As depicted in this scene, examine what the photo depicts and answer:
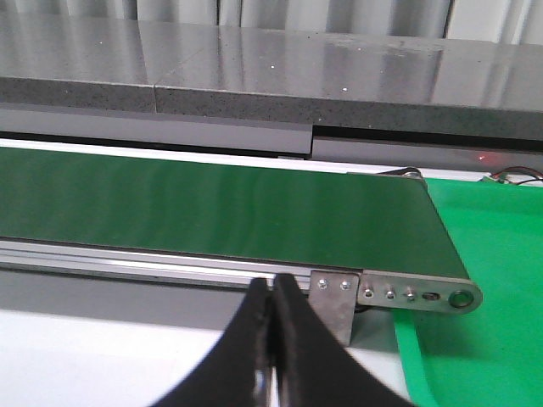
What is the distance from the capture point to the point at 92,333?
1.046 feet

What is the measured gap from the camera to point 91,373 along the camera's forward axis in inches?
11.38

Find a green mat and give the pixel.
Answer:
[492, 281]

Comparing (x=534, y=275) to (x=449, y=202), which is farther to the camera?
(x=449, y=202)

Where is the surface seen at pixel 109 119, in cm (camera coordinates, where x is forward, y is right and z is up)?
(61.2, -23.1, 10.9)

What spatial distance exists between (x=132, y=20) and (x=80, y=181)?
82.2cm

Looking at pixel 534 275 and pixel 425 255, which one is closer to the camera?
pixel 425 255

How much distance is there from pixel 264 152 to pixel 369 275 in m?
0.364

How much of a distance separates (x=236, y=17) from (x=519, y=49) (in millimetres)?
692

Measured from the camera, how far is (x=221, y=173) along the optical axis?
40.6 centimetres

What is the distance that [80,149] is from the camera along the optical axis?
23.86 inches

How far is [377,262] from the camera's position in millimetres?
296

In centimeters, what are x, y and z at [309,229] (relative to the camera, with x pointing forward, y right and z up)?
(33.0, 3.2, -2.8)

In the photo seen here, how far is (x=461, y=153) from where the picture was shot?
59.4cm

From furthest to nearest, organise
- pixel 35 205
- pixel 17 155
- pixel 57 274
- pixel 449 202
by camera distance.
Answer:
pixel 449 202, pixel 17 155, pixel 57 274, pixel 35 205

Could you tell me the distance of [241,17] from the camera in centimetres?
110.5

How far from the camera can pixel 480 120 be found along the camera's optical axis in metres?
0.552

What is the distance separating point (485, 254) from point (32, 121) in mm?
623
